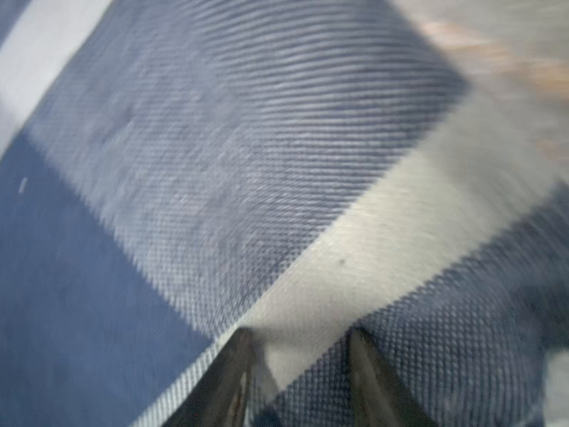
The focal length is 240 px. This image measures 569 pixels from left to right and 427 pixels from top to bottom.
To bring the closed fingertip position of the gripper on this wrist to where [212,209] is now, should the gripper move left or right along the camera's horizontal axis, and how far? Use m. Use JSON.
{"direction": "left", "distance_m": 0.031}

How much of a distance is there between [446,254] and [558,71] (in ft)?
0.230

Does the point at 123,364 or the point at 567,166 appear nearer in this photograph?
the point at 567,166

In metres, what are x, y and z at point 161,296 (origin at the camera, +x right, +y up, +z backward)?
(-0.049, -0.031, -0.098)

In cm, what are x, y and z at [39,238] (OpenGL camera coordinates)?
(-9.9, -1.0, -10.3)

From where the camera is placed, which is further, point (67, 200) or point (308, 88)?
point (67, 200)

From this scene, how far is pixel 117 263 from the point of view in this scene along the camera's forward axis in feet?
0.319

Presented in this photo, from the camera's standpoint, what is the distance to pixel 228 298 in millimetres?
96

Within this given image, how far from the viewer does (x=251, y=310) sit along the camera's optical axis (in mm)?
94

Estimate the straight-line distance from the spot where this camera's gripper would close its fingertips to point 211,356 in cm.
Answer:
3.6

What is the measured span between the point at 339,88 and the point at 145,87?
68mm

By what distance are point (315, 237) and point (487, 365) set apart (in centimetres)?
7.3

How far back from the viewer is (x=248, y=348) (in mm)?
95

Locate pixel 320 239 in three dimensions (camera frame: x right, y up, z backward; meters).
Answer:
(0.014, -0.009, -0.088)

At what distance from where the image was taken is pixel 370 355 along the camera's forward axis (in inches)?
2.97

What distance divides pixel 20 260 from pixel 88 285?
0.033 meters

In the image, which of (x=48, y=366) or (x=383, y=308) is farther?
(x=48, y=366)

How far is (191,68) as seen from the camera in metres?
0.083

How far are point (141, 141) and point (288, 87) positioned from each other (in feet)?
0.183

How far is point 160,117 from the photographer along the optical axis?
3.38 inches

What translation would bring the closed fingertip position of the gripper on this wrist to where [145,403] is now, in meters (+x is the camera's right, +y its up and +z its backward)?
(-0.064, -0.025, -0.010)

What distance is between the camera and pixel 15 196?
4.10 inches

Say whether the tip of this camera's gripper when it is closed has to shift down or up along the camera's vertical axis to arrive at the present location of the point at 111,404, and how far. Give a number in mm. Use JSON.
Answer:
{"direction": "down", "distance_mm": 27}

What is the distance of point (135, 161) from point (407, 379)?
124 millimetres

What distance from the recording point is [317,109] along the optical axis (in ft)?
0.252
